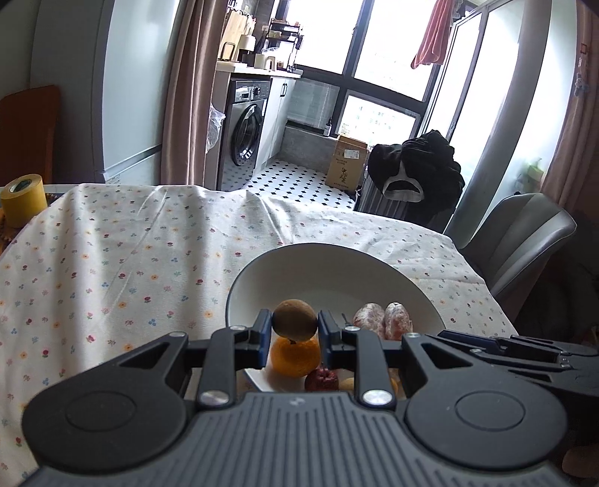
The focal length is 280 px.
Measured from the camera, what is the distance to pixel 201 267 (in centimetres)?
27.6

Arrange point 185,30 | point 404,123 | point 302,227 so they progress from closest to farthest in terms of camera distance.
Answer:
1. point 302,227
2. point 185,30
3. point 404,123

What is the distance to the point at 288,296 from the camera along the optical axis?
269 millimetres

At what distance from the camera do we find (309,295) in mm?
279

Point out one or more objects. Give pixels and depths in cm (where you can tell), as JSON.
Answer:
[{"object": "window", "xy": [399, 41]}, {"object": "white floral cloth", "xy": [112, 262], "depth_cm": 25.7}, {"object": "rack", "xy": [416, 175], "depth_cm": 106.7}]

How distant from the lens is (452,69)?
166.1 centimetres

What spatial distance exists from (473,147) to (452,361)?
64.97 inches

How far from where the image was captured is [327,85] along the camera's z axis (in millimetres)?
2370

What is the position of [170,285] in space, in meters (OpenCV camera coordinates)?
(-0.124, 0.035, 0.255)

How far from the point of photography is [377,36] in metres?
1.94

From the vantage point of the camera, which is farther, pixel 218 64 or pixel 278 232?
pixel 218 64

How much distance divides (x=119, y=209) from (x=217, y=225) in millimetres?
153

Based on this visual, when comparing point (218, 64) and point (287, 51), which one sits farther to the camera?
point (287, 51)

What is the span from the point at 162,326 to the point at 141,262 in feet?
0.30

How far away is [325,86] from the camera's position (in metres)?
2.38

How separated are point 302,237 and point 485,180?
1.10 metres

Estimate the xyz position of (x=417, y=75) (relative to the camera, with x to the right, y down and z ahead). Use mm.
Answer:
(1149, -1640, 2058)

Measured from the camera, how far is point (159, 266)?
0.892 feet
